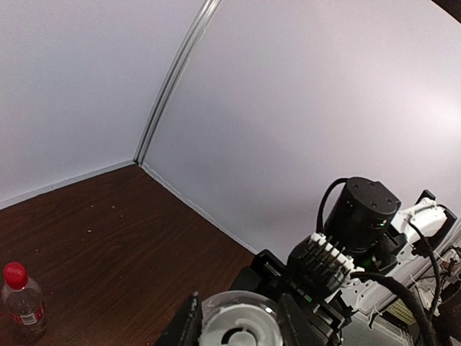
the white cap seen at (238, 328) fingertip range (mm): 15
